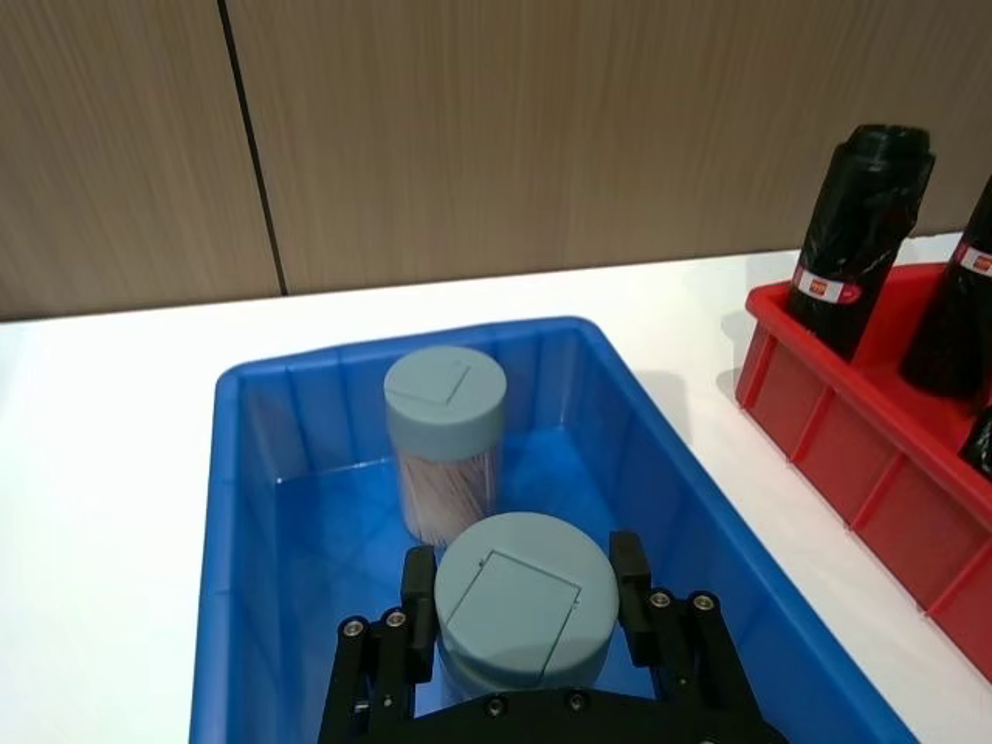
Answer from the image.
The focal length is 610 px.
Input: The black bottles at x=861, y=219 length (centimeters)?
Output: It measures roughly 10.3 centimeters.
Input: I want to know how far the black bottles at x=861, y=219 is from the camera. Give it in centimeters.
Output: I'd say 27.2 centimeters.
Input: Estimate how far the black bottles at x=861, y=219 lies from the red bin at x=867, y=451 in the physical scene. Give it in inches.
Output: 4.2 inches
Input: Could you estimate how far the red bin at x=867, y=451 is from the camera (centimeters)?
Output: It's roughly 28.1 centimeters from the lens.
